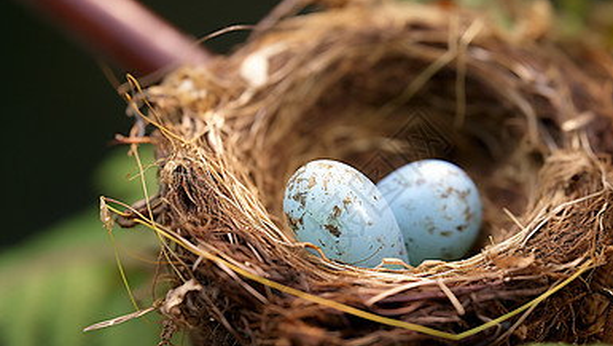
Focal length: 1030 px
longest dimension the pale blue egg seen at (x=341, y=214)
In inches, please. Just the number.
=> 1.0
